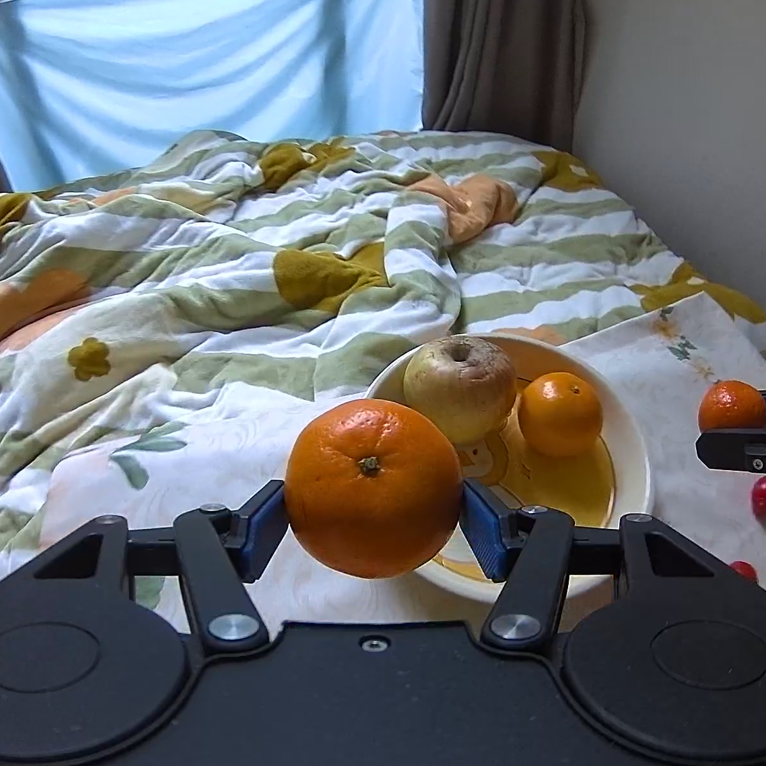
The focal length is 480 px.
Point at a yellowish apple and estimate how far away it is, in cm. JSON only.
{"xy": [460, 384], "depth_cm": 27.3}
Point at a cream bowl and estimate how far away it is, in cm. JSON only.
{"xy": [634, 446], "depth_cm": 28.3}
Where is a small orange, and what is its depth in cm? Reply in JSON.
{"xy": [562, 414], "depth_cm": 27.8}
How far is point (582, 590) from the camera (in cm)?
21.9
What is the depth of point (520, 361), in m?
0.343
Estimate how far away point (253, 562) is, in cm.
10.3
